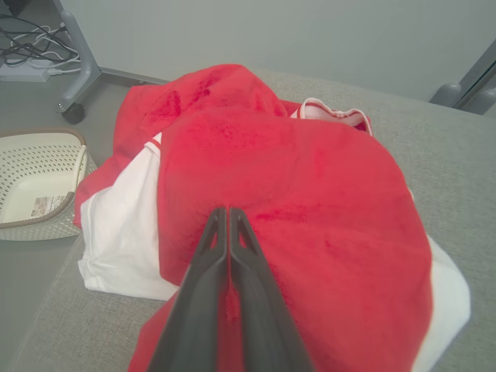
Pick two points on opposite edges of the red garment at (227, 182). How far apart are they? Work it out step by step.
True size ≈ 27.2 cm
Edges: (118, 117), (431, 305)
Apparent size = √((431 − 118)² + (305 − 117)²) = 365 px
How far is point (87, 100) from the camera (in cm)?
79.3
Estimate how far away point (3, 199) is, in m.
0.62
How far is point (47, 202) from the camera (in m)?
0.63
